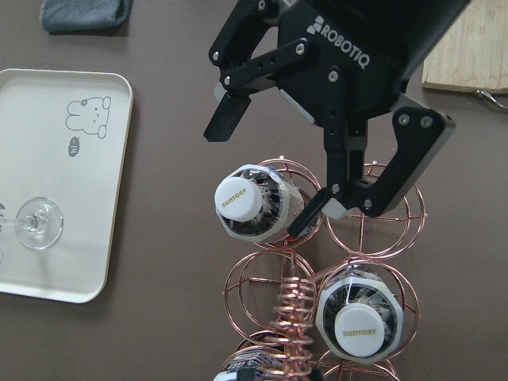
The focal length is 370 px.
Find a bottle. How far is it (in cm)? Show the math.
Position in the image: (359, 315)
Edges: (325, 341), (391, 294)
Span in pixels = √((391 − 325)² + (341 − 294)²) = 81 px
Actual span ≈ 6.4 cm
Depth = focal length × actual span / span in pixels = 370 × 6.4 / 81 = 29.2 cm
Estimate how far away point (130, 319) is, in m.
0.468
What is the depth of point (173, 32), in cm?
51.0
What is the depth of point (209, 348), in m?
0.452
